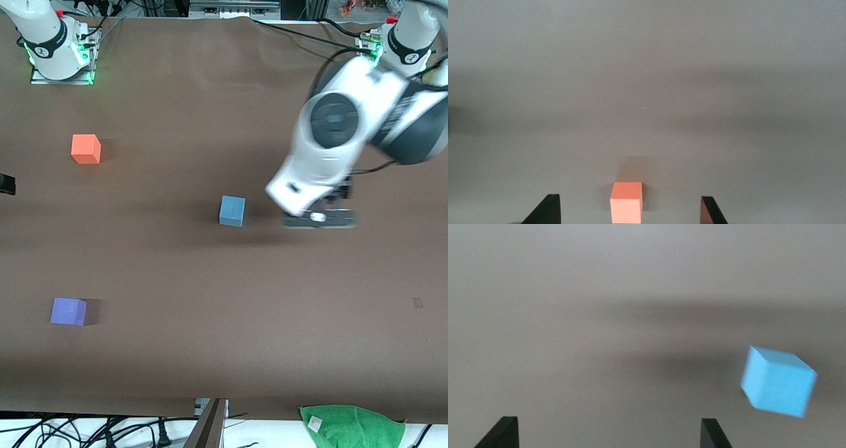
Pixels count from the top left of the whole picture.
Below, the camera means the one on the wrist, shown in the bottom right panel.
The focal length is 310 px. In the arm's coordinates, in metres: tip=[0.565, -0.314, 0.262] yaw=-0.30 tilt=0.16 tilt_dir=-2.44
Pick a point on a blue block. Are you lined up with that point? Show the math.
Blue block: pixel (777, 380)
Going straight down, the gripper lands at: (639, 309)
Error right in the image ≈ 0.171 m
Error up in the image ≈ -0.078 m
Image right, in the arm's axes = (cos(yaw), sin(yaw)) = (cos(-0.30), sin(-0.30)) = (0.955, -0.296)
Image up, in the arm's axes = (-sin(yaw), cos(yaw)) = (0.296, 0.955)
Move = error right · image right + error up · image up = 0.171 · (0.955, -0.296) + (-0.078) · (0.296, 0.955) = (0.140, -0.125) m
Goal = tip + move = (0.565, -0.314) + (0.140, -0.125) = (0.705, -0.439) m
Distance to move = √(0.140² + (-0.125)²) = 0.188 m
Lined up (within 0.02 m)? 0.188 ≥ 0.02, so no
